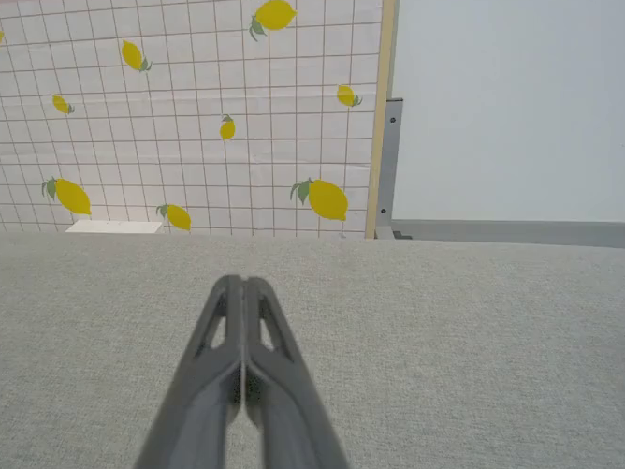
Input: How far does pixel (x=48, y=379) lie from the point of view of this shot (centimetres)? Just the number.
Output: 27.4
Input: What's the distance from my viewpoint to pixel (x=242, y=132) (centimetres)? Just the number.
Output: 92.5
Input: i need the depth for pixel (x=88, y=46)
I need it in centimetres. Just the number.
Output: 85.4
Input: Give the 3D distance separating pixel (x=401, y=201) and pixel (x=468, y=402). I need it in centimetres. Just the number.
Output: 92.1
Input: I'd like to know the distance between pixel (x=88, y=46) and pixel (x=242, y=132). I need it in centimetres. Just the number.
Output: 35.3
